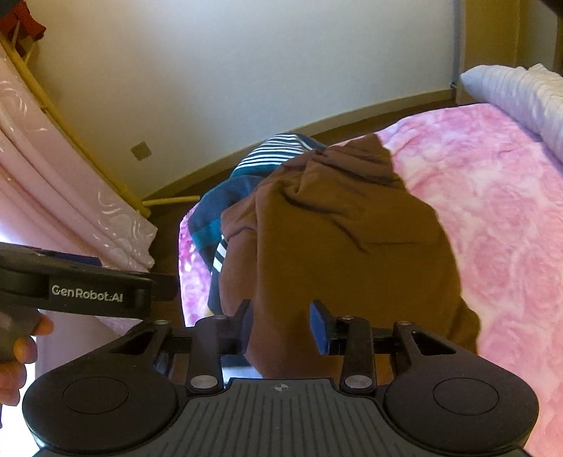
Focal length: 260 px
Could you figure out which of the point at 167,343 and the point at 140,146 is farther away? point at 140,146
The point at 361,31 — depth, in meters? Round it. 0.82
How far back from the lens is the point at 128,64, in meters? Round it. 0.72
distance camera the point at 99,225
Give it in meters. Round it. 0.76
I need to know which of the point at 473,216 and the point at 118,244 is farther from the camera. point at 118,244
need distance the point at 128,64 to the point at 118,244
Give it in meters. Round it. 0.74
